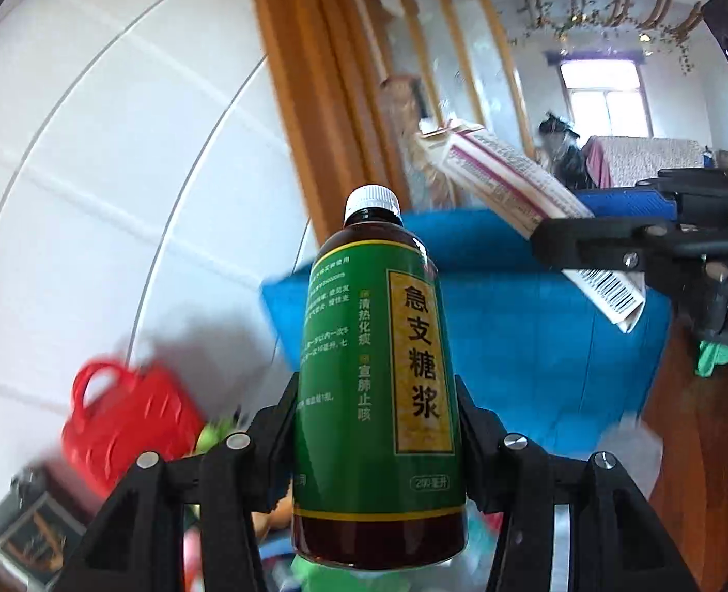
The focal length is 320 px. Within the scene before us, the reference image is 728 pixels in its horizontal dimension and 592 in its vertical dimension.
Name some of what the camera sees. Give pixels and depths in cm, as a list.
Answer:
- syrup bottle (380, 389): 8.0 cm

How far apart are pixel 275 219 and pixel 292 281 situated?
490 mm

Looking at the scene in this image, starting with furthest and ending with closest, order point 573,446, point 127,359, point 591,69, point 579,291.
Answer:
point 591,69 → point 127,359 → point 573,446 → point 579,291

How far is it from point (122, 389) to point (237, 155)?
2.161ft

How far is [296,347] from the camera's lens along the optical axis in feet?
1.800

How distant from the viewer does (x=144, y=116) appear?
1.754 feet

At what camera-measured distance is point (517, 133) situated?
1.294 m

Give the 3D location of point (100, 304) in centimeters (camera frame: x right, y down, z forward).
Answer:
(-56.4, 1.5, 50.4)

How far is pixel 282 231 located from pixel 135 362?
0.565 m

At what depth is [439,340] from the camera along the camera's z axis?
96mm

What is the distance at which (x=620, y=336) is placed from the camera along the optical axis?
0.235 meters

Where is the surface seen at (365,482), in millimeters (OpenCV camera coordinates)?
(0, 45, 67)

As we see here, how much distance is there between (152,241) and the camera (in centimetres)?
60.5

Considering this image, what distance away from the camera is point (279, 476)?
7.4 centimetres

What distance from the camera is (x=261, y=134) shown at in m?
0.830

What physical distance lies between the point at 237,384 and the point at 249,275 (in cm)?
30.3

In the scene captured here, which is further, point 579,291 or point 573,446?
point 573,446

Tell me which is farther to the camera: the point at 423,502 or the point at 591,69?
the point at 591,69
